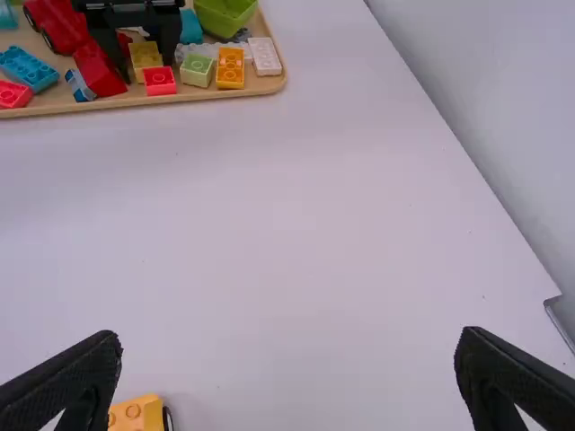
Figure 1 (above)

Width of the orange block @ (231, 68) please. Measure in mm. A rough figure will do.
The width across the orange block @ (231, 68) works out to 33mm.
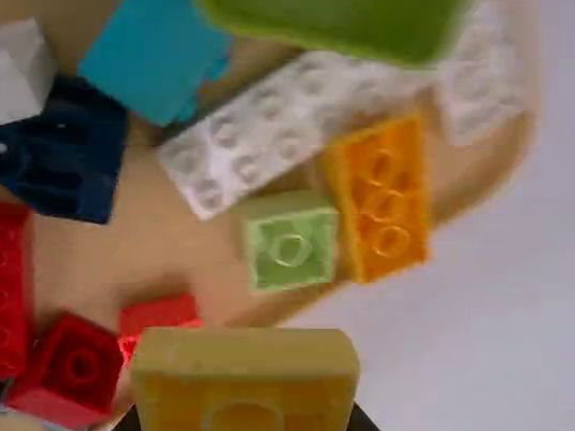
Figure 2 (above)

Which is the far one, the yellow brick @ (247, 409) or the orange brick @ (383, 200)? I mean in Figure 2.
Of the yellow brick @ (247, 409) and the orange brick @ (383, 200), the one with the larger depth is the orange brick.
